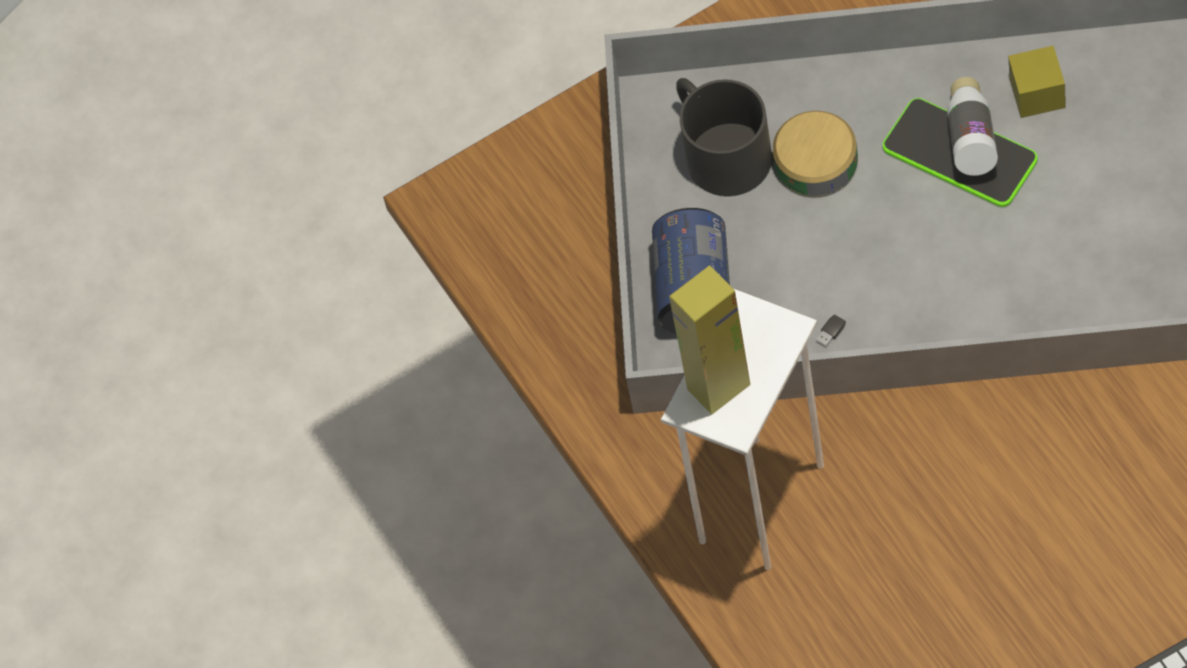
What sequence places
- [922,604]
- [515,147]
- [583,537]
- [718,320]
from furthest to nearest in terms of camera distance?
[583,537], [515,147], [922,604], [718,320]

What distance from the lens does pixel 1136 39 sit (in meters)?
4.678

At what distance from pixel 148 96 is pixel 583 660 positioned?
94.3cm

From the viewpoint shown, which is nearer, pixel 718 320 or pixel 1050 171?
pixel 718 320

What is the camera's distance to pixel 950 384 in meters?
4.513

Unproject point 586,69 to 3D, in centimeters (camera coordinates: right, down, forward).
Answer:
(-0.9, -31.8, 550.0)

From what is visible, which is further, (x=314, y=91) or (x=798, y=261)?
(x=314, y=91)

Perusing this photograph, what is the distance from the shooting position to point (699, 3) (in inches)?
217.66

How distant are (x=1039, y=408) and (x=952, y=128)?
30.7cm

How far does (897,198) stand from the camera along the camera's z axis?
461.8 cm

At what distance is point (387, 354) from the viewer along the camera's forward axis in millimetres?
5341

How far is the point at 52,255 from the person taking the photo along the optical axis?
5.456 meters

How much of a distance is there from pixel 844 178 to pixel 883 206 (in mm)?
49

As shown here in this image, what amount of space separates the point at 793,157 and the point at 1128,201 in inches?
13.34

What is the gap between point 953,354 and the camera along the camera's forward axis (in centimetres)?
446.3

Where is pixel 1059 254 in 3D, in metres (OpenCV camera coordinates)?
(0.465, -0.079, 4.567)

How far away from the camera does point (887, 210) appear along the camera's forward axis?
4.612 metres
